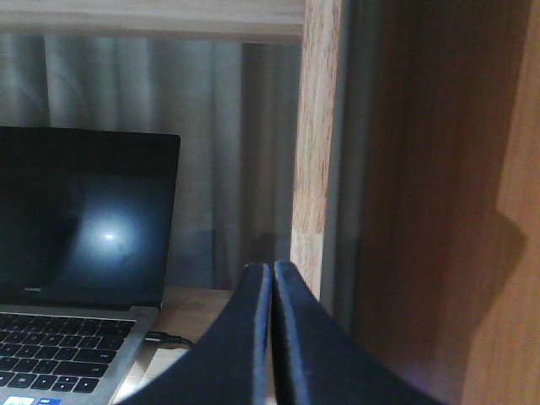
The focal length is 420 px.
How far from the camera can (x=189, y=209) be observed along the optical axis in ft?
2.12

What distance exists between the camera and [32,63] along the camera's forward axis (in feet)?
2.03

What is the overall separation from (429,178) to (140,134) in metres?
0.37

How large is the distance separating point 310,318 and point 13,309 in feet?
1.67

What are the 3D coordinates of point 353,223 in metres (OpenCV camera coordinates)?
(0.144, 0.059, 0.712)

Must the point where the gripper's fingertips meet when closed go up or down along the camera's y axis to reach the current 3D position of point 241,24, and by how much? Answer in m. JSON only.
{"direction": "up", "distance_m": 0.173}

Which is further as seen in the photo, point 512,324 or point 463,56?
point 463,56

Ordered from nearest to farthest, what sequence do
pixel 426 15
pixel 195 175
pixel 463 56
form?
pixel 463 56 → pixel 426 15 → pixel 195 175

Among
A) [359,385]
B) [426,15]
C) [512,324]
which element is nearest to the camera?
[359,385]

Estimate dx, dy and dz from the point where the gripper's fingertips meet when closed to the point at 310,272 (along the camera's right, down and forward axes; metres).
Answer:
(0.026, 0.022, 0.140)

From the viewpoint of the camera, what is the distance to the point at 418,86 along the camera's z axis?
505 mm

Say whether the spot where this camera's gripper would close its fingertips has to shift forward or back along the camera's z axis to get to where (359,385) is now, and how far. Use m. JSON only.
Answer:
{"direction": "back", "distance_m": 0.057}

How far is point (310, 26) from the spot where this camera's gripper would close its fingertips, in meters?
0.16

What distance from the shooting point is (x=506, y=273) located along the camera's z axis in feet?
1.07

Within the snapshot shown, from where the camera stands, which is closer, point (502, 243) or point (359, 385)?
point (359, 385)

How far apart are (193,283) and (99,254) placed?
0.18 meters

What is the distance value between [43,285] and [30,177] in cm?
13.9

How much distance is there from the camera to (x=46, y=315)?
476 millimetres

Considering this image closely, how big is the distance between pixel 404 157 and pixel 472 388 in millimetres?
278

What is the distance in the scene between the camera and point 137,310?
50.2 centimetres

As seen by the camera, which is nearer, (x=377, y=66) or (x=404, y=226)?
(x=404, y=226)

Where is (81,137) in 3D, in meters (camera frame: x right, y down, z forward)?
(-0.249, -0.067, 0.564)

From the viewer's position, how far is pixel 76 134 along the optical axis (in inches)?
22.24

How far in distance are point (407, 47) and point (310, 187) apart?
0.38 m

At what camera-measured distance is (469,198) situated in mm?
377

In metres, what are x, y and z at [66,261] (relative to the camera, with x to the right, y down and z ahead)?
(-0.248, 0.089, 0.519)

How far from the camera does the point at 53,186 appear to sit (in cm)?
54.2
